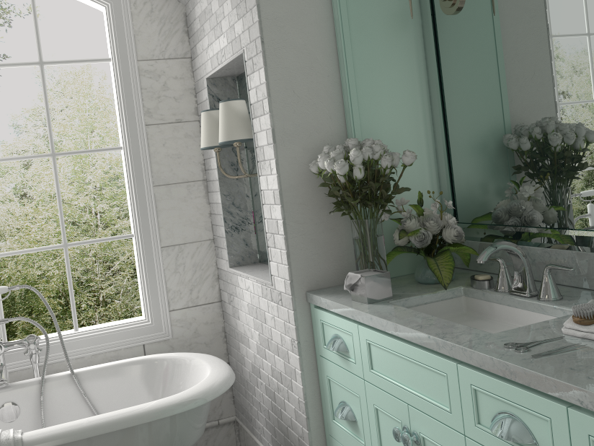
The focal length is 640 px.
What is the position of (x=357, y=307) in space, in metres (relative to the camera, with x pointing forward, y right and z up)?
(2.43, 0.23, -0.32)

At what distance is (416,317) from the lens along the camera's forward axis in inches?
86.5

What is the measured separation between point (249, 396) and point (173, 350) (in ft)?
1.79

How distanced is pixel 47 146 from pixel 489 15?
698cm

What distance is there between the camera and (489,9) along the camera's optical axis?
2.55m

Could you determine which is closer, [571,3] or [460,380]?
[460,380]

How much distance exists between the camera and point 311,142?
282 cm

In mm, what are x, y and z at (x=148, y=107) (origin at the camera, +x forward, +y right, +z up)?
(3728, -879, 686)

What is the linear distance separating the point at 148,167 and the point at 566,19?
7.85ft

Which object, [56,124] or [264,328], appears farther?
[56,124]

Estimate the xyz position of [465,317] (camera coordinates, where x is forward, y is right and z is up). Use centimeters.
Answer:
(255, 66, -37)

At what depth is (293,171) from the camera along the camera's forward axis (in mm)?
2794

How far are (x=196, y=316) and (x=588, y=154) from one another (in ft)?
8.03

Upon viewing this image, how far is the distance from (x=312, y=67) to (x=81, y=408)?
2.11 metres

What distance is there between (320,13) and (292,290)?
4.05 feet

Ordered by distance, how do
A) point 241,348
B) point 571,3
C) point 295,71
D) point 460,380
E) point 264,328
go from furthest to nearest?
point 241,348
point 264,328
point 295,71
point 571,3
point 460,380

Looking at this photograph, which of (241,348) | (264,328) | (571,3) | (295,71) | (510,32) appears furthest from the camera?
(241,348)

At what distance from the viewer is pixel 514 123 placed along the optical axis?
2.52 m

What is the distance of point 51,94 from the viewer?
8.23 metres

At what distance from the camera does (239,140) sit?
9.89ft

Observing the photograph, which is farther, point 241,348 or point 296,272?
point 241,348

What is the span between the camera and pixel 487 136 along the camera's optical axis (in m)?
2.68

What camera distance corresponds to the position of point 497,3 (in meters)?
2.50
